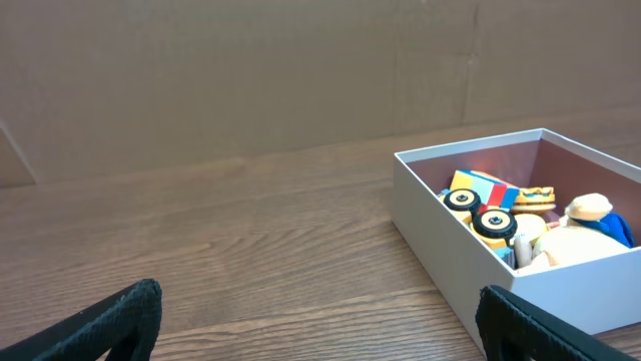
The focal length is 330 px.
the brown cardboard wall located at <251, 70> → the point at <341, 330> length:
42.2 centimeters
the brown cardboard wall located at <251, 70> z-depth:
53.2 centimeters
the point at <428, 192> depth value:
28.6 centimeters
closer to viewer the point at <304, 54> vs the point at <434, 207>:
the point at <434, 207>
